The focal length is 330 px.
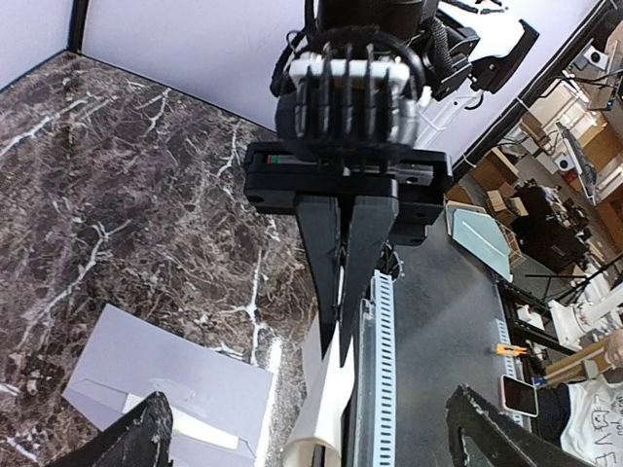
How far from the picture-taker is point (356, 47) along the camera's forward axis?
7.5 cm

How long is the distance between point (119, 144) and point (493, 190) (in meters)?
3.726

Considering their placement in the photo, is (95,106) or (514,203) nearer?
(95,106)

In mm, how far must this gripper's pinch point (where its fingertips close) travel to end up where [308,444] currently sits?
24

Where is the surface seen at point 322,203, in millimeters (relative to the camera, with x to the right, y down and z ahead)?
(8, -13, 145)

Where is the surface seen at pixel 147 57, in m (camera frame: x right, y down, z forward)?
(-0.367, -0.417, 0.653)

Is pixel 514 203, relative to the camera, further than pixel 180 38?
Yes

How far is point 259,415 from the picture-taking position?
1.136ft

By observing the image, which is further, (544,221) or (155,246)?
(544,221)

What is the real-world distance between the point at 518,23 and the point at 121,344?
0.608 m

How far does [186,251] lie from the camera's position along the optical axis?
43.5cm

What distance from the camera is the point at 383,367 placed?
0.465 m

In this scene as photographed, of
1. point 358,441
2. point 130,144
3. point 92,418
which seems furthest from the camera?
point 130,144

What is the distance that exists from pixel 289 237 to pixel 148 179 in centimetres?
24.3

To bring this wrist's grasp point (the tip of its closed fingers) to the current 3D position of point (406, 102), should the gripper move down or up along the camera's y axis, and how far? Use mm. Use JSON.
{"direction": "up", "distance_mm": 85}

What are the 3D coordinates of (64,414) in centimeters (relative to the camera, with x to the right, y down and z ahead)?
(-24.4, 18.4, 24.6)

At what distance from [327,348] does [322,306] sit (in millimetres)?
20

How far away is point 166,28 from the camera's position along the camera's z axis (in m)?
0.600

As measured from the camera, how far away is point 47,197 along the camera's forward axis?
368 millimetres

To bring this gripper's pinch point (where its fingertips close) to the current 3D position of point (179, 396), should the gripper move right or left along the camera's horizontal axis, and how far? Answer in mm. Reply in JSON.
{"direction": "left", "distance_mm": 137}

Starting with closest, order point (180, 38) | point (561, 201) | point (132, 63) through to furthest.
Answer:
point (180, 38), point (132, 63), point (561, 201)

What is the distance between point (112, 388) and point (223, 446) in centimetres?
13.4

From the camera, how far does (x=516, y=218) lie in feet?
10.038

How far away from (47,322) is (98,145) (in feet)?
0.992

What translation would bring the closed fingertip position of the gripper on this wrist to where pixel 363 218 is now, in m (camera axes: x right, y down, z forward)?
(0.023, -0.061, 0.049)

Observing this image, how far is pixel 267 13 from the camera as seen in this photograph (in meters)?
0.568

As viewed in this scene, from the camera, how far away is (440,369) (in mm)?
513
